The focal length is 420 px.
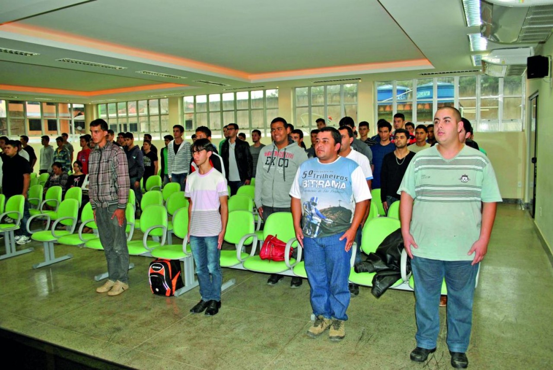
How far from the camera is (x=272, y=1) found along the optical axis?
538 cm

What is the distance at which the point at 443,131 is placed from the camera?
8.47 feet

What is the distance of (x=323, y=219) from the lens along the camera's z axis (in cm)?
300

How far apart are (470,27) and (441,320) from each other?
4.23m

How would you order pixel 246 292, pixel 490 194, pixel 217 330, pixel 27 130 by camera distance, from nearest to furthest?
pixel 490 194
pixel 217 330
pixel 246 292
pixel 27 130

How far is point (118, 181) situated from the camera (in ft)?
13.6

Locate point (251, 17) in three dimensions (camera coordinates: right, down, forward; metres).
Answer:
(-0.36, -2.41, 6.10)

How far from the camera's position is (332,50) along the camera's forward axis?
8484 mm

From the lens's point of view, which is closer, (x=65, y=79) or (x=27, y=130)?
(x=65, y=79)

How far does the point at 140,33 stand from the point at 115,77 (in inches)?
196

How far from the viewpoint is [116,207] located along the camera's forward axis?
4.18 m

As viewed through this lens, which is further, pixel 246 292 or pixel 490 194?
pixel 246 292

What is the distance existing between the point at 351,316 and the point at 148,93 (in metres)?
12.0

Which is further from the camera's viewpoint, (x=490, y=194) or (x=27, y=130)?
(x=27, y=130)

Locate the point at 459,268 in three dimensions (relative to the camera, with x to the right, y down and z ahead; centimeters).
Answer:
(113, 52, 262)

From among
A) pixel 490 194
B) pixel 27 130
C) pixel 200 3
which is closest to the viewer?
pixel 490 194

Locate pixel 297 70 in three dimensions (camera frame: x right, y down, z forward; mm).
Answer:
(536, -2938, 10852)

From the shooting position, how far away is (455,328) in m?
2.71

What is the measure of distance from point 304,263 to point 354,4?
3796 millimetres

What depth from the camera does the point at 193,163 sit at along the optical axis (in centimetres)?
423

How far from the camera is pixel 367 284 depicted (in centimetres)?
322

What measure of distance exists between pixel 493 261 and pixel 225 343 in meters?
3.54

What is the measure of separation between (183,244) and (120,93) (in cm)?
1164
